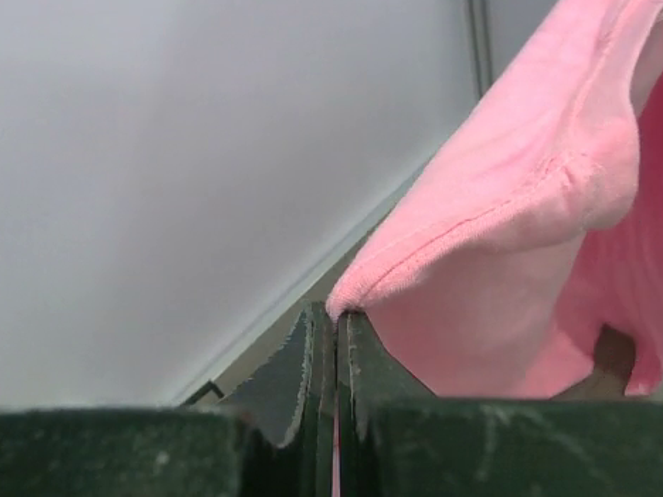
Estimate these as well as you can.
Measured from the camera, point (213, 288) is 80.6cm away.
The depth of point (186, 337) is 80.4cm.
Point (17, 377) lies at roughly 65.7cm from the camera.
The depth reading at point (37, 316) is 64.5cm.
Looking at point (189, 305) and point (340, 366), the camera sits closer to point (340, 366).
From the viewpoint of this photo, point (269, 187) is 80.7cm away.
